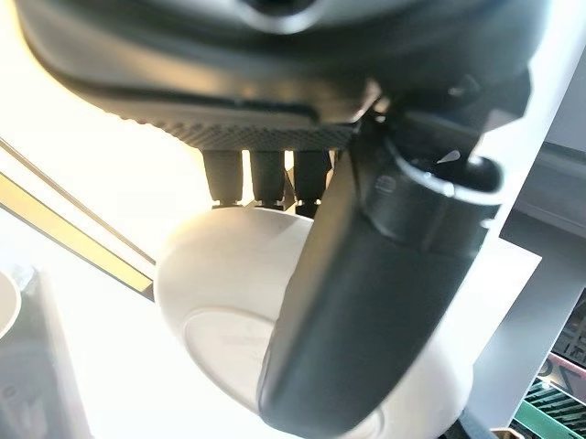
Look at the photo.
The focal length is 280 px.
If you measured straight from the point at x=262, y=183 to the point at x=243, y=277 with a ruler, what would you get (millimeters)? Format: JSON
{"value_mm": 39}
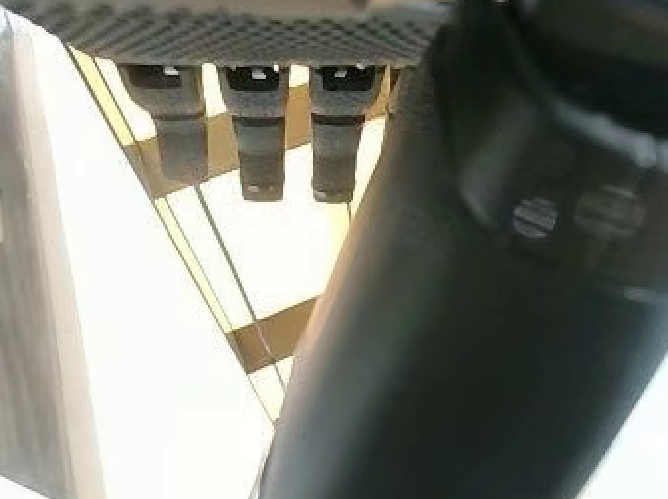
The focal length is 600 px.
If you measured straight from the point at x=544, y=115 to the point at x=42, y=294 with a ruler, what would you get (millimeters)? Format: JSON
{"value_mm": 360}
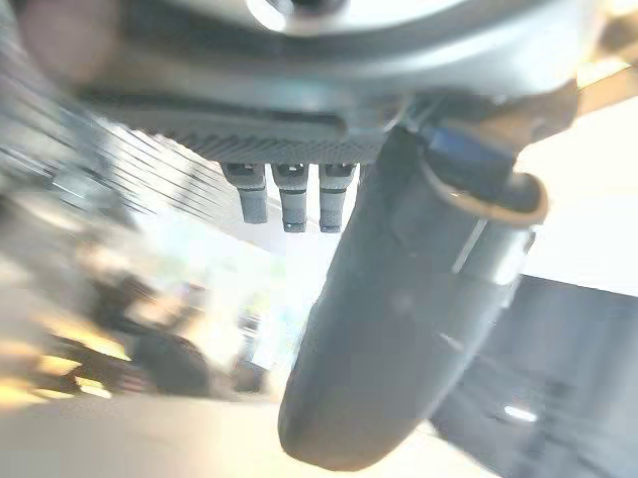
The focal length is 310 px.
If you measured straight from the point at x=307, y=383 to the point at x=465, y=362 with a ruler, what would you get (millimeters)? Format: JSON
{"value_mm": 35}
